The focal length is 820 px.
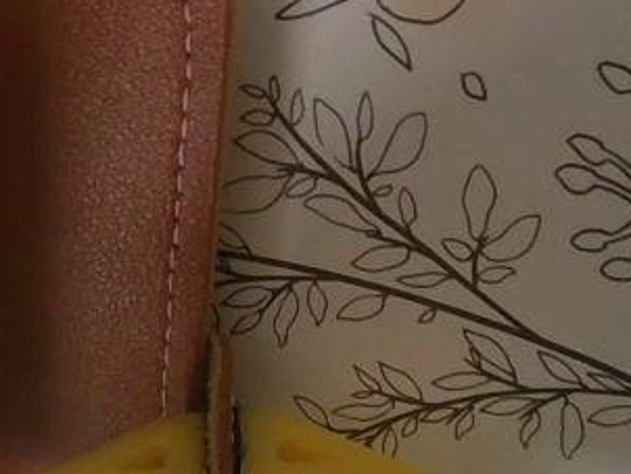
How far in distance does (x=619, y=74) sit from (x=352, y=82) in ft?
0.083

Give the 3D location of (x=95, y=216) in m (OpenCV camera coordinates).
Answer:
(-0.024, -0.002, 0.088)

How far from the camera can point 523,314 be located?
0.091 meters

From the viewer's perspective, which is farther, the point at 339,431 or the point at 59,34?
the point at 339,431

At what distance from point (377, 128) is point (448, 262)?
0.016m

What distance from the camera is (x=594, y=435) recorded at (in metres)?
0.096

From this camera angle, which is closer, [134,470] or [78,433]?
[134,470]

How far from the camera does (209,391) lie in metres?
0.092

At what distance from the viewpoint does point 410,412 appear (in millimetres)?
98

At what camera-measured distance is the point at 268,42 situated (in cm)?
8.3

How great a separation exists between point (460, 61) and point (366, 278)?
2.6 centimetres

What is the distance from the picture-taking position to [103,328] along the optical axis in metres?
0.093

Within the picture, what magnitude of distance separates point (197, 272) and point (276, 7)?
3.0 cm

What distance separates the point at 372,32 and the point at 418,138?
12 millimetres

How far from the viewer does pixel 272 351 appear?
0.098 m

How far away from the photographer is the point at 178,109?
0.082 m

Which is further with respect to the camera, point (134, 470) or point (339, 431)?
point (339, 431)

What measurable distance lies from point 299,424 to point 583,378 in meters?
0.031

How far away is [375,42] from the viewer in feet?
0.268

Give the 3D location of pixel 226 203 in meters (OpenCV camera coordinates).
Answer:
(-0.010, -0.004, 0.091)

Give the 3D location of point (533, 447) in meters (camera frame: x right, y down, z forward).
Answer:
(0.024, 0.023, 0.098)
